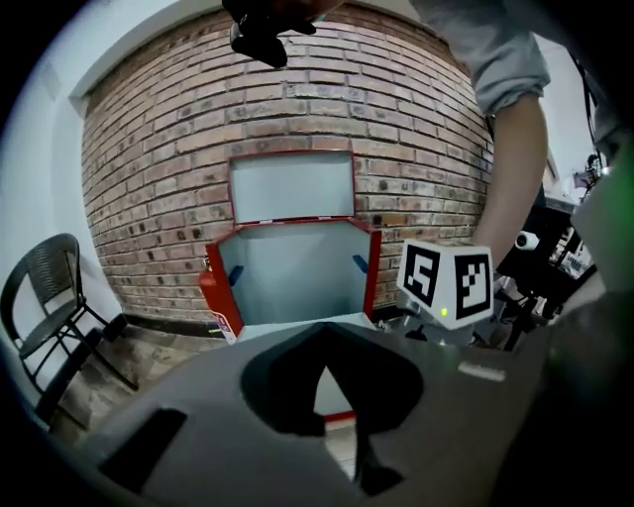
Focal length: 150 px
Estimate the real-world distance between the point at (412, 145) and the spot @ (210, 286).
Answer:
31.2 inches
What distance separates the point at (230, 337) from the camera?
Answer:
15.6 inches
Okay, the spot @ (210, 286) versus the point at (299, 304): which one's closer to the camera?
Answer:
The spot @ (210, 286)
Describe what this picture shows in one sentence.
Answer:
A fisheye view over a dark gripper shows an open red box with a pale interior in front of a brick wall, with a dark chair on the left and a person's arm beside a white cube bearing black-and-white markers on the right.
What distance is the point at (412, 145) from the camera at?
Answer:
16.4 inches
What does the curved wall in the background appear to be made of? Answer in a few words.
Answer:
Reddish-brown bricks
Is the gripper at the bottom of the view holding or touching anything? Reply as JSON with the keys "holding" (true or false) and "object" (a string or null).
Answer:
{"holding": false, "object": null}
